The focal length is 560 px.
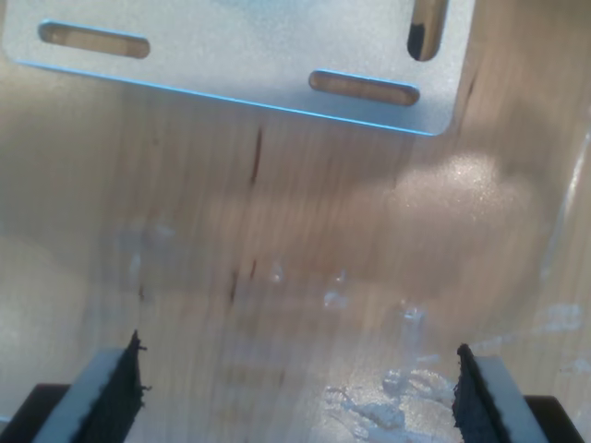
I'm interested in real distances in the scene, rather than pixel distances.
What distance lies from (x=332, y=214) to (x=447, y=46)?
5.7cm

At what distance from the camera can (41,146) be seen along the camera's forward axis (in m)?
0.165

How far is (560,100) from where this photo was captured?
165 mm

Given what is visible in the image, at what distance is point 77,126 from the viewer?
164 mm

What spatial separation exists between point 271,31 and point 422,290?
88 mm

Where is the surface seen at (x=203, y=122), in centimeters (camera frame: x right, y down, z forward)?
(-2.9, -2.8, 16.4)

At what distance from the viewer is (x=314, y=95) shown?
16.0 cm

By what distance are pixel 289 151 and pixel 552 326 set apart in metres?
0.098

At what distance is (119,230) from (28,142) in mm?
36

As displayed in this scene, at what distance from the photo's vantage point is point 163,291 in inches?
6.82

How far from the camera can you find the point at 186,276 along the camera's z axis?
0.172m

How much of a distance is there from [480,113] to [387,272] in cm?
5.4

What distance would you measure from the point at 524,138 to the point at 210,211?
95 millimetres

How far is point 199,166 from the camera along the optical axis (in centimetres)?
16.7

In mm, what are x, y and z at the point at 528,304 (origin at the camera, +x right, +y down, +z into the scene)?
(70, 26, 175)

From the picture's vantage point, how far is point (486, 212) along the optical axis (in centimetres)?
17.0

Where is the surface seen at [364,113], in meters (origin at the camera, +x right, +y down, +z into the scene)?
(0.018, -0.030, 0.161)

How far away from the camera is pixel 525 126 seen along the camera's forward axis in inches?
6.53
